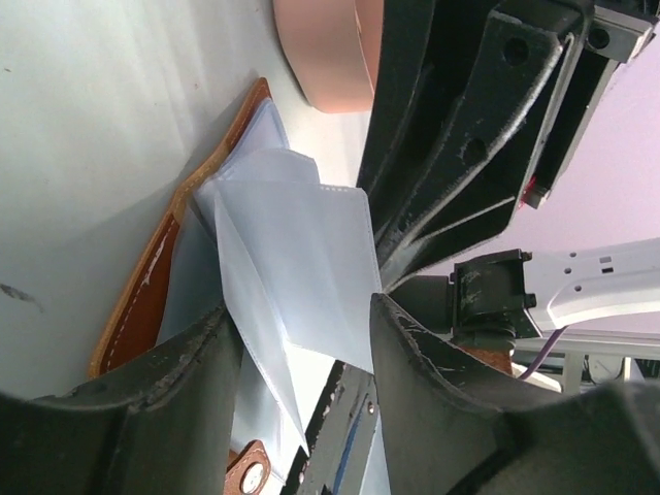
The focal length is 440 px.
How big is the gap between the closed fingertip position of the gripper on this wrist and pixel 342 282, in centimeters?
1.8

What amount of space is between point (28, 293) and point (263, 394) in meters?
0.135

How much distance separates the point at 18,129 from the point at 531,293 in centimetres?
41.0

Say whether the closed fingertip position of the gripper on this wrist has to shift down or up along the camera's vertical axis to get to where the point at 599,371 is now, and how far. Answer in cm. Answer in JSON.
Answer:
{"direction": "down", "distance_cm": 24.0}

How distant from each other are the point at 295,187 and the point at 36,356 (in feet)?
0.274

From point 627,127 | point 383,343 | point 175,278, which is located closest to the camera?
point 383,343

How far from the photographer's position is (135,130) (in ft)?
0.419

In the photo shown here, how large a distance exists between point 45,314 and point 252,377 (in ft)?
0.371

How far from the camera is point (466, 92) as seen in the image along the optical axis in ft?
0.456

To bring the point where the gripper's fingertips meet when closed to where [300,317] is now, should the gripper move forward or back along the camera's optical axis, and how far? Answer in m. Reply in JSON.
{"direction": "forward", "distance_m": 0.037}

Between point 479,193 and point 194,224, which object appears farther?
point 479,193

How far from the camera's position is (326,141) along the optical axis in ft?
1.000

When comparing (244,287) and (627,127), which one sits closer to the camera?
(244,287)

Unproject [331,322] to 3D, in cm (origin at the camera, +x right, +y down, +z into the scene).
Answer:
(0.0, 3.0, 17.7)

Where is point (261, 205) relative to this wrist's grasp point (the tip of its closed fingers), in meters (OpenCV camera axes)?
(-0.016, -0.033, 0.003)

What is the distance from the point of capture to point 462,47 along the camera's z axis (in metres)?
0.153

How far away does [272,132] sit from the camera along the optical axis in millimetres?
196

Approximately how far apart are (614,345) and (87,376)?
84.2cm

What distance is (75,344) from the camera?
0.108 m

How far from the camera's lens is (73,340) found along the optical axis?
0.352ft

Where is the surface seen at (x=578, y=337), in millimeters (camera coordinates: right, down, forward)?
(423, 155, 772)

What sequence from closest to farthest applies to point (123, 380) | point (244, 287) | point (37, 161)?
1. point (123, 380)
2. point (37, 161)
3. point (244, 287)

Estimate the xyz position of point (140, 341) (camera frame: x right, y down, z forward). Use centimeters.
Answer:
(-5.6, 2.8, 12.7)

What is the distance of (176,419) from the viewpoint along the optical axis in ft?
0.241

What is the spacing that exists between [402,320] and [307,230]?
4.9 centimetres

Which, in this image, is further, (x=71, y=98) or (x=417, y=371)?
(x=71, y=98)

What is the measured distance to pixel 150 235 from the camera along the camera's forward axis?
0.134 meters
